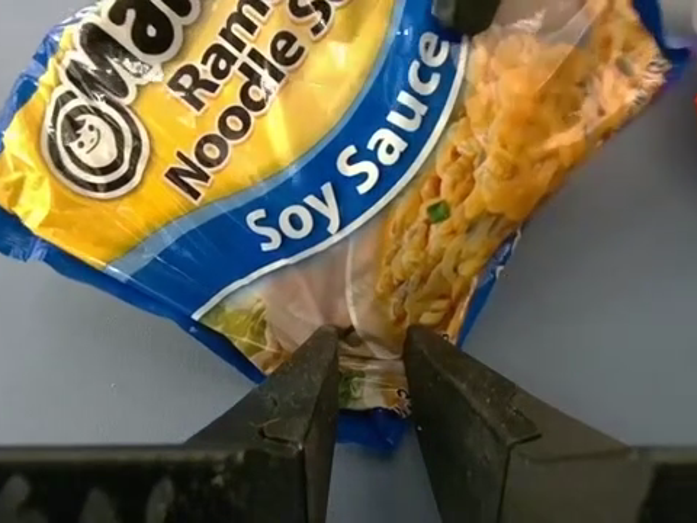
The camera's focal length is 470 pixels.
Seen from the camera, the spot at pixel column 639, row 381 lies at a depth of 99 mm.
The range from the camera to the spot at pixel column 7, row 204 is 94 mm.
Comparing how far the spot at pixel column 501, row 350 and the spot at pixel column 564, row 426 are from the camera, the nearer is the spot at pixel column 564, row 426.
